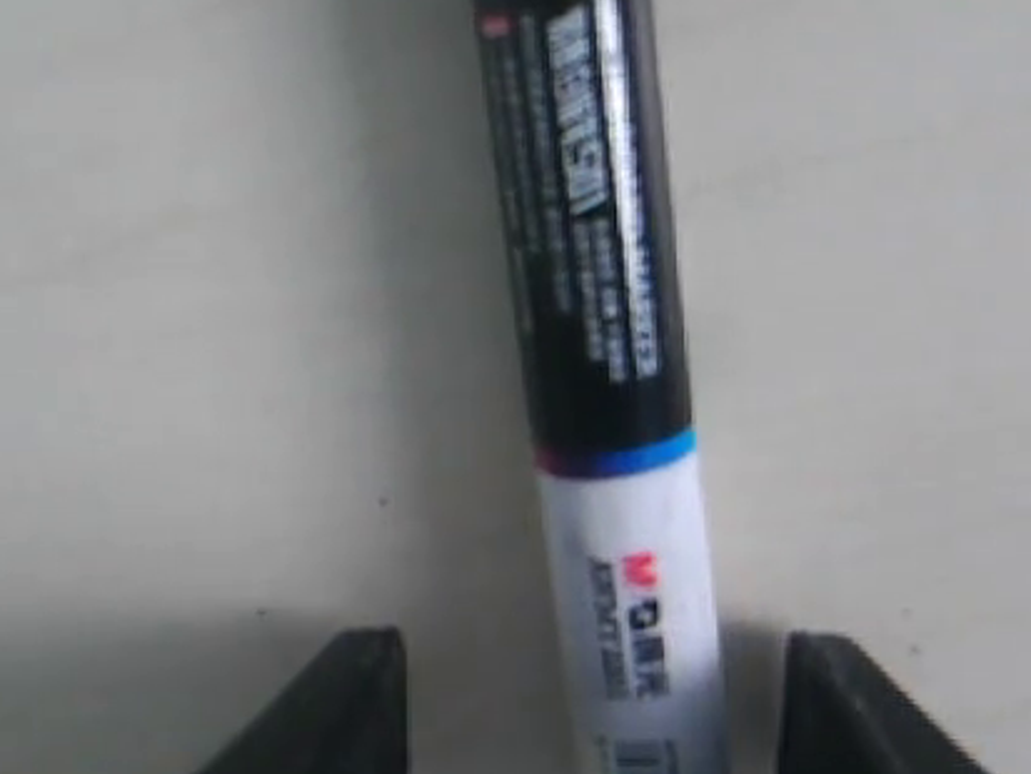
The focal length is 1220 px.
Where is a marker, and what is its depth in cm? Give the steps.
Location: (612, 400)
Opposite edges: (535, 458), (694, 442)
Size in pixels = sqrt((694 - 535)^2 + (458 - 442)^2) = 160 px
True size ≈ 1.3 cm
Depth = focal length * true size / size in pixels = 1220 * 1.3 / 160 = 9.9 cm
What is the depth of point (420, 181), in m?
0.111
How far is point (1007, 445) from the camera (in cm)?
11.6
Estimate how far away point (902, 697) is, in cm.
10.3
